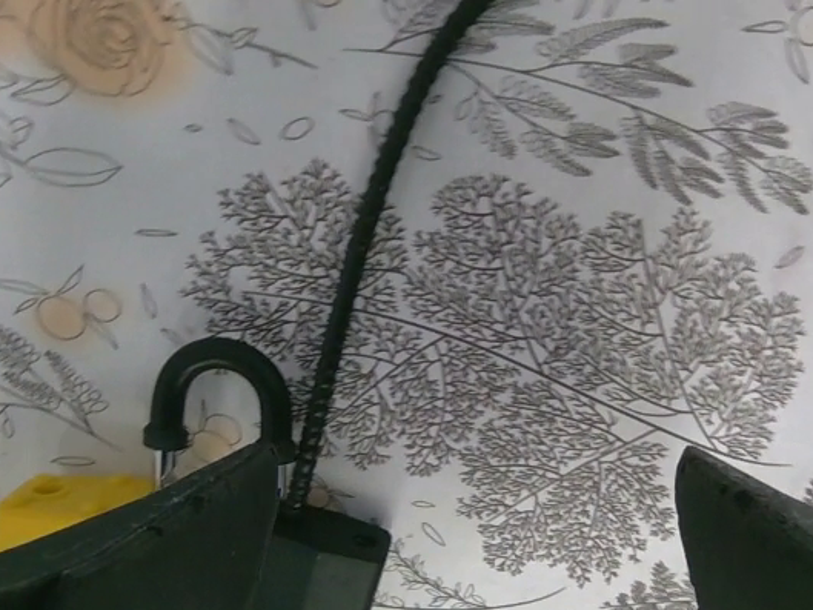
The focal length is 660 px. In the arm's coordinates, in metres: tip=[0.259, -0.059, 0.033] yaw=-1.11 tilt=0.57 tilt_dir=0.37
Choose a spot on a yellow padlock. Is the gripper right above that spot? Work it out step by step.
Yellow padlock: pixel (49, 503)
Spot straight below the gripper: (467, 419)
Error right in the picture ≈ -0.100 m
Error up in the picture ≈ -0.012 m
Picture right, in the arm's axes = (cos(yaw), sin(yaw)) = (cos(-1.11), sin(-1.11)) = (0.445, -0.896)
Picture up, in the arm's axes = (-sin(yaw), cos(yaw)) = (0.896, 0.445)
Move = error right × picture right + error up × picture up = -0.100 × (0.445, -0.896) + (-0.012) × (0.896, 0.445) = (-0.055, 0.084) m
Goal = tip + move = (0.259, -0.059) + (-0.055, 0.084) = (0.204, 0.025) m
Distance to move = √((-0.055)² + 0.084²) = 0.100 m
Lined up (within 0.02 m)? 0.100 ≥ 0.02, so no
